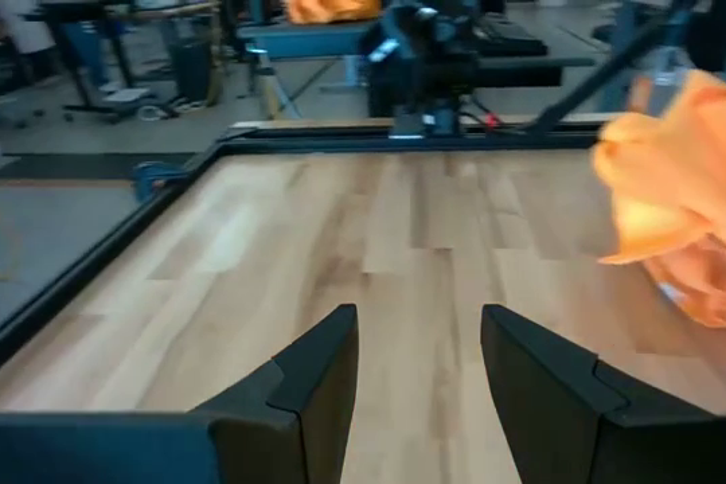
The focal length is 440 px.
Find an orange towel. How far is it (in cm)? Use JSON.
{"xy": [702, 167], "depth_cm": 30.0}
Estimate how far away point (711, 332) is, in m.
0.34
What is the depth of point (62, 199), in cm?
274.0
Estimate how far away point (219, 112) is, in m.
4.30
